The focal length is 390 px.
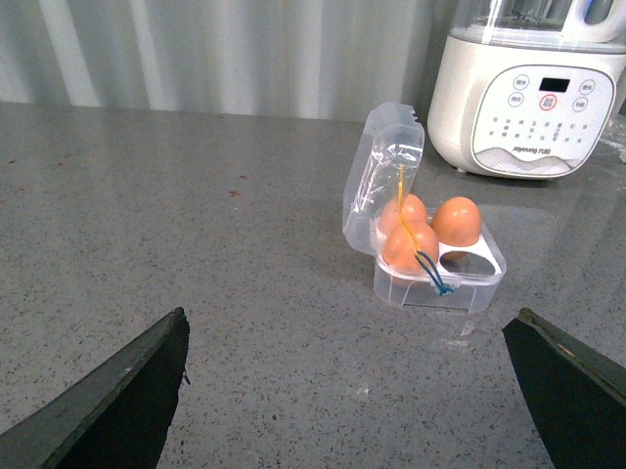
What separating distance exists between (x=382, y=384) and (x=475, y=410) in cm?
5.6

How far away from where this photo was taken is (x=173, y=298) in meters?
0.299

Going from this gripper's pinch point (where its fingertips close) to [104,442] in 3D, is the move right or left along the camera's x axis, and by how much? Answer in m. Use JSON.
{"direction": "left", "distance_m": 0.044}

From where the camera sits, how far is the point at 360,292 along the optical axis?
31.5 cm

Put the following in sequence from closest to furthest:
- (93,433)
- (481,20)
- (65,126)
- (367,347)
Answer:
(93,433) → (367,347) → (481,20) → (65,126)

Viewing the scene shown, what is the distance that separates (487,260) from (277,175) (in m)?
0.291

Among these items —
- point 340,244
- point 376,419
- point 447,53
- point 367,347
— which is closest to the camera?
point 376,419

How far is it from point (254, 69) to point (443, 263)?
554mm

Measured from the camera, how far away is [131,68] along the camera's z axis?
0.707 m

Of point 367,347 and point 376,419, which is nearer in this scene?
point 376,419

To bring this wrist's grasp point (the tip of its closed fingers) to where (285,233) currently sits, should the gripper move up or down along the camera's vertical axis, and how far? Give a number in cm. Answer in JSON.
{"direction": "up", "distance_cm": 2.9}

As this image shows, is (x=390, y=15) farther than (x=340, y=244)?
Yes

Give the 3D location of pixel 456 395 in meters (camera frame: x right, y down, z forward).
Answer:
(0.088, 0.095, 0.238)

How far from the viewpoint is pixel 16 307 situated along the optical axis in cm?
28.3

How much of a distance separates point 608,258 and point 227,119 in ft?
2.040

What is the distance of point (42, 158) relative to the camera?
523 millimetres

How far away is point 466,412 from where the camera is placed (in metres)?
0.228

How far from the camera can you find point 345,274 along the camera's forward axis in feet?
1.103

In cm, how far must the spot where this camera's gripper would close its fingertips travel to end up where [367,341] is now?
17.9

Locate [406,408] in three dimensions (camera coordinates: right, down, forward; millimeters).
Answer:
(55, 99, 228)

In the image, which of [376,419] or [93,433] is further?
[376,419]

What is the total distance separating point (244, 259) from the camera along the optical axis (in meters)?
0.348

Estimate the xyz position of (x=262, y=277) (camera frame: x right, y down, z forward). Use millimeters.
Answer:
(-41, 31, 326)

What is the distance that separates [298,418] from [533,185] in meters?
0.471

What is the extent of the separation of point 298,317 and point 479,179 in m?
0.371

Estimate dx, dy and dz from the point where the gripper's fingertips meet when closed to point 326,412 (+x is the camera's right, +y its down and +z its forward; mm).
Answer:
(-1, 78, 122)

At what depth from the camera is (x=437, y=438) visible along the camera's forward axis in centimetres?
21.4
